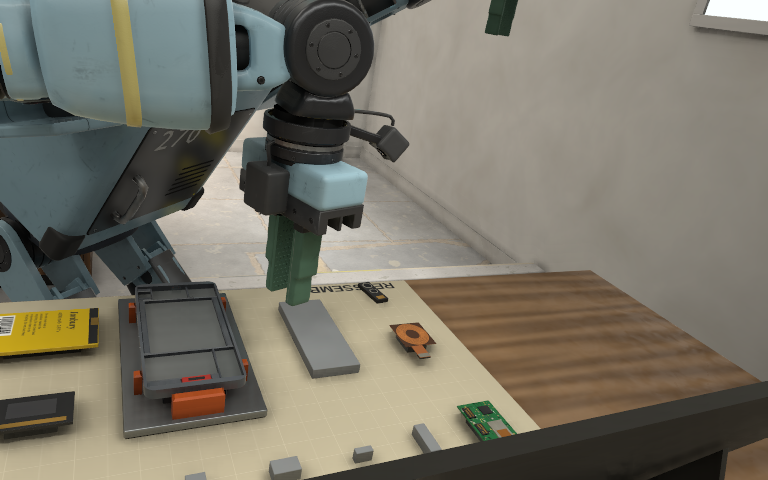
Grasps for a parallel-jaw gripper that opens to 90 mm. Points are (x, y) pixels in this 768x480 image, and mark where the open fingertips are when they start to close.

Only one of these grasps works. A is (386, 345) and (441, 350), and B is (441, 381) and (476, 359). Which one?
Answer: A

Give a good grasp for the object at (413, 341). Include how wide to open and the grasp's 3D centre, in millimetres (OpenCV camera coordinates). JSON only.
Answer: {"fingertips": [[390, 350], [439, 344]], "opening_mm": 57, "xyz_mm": [32, 110, 573]}

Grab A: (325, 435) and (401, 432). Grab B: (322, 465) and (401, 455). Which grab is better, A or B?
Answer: B

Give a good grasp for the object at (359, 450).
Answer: [[354, 444], [370, 471]]

